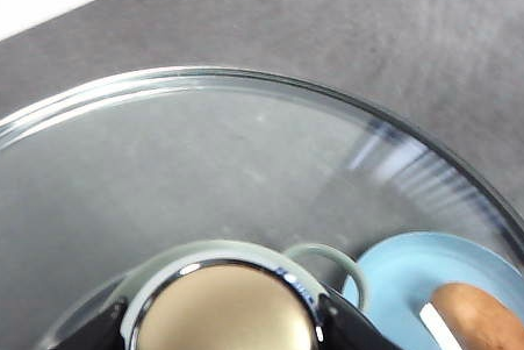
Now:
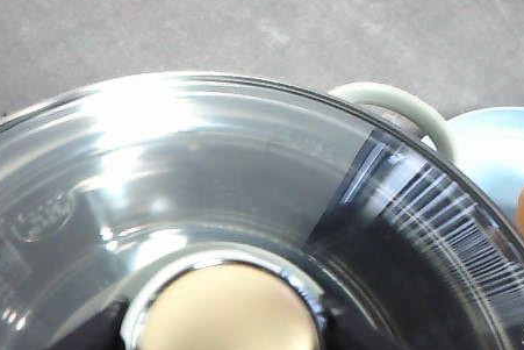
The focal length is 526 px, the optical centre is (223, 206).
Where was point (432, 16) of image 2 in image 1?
[371, 159]
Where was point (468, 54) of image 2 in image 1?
[398, 186]
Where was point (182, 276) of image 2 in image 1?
moved
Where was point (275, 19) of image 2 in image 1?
[256, 165]
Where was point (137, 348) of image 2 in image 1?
moved
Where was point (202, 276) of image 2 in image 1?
moved
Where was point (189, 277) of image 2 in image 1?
moved
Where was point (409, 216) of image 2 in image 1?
hidden
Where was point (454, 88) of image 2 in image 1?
[388, 214]
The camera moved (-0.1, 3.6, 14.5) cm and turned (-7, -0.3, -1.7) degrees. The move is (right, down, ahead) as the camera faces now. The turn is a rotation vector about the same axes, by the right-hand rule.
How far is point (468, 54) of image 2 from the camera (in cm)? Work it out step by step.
Same point in image 1: (398, 186)
Lens distortion: small
With the camera's turn undone = (398, 186) rotated by (7, 0.3, 1.7) degrees = (405, 126)
Disparity in y = 126 - 54 = 72 px
Pixels from centre = 126 - 206 = -80 px
Depth = (focal length * move down - pixels from centre * move ahead) / disparity = (526 * 3.6 - (-80) * 14.5) / 72 = (1893.6 - (-1160)) / 72 = 3053.6 / 72 = 42.4 cm
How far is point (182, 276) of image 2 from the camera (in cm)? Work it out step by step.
Same point in image 1: it moved, so can't triangulate
Estimated depth: about 10.8 cm
